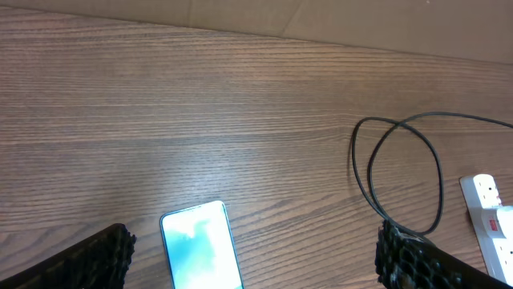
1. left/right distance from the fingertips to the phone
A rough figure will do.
Left: 7 centimeters
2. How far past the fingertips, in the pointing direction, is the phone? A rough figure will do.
Roughly 15 centimeters
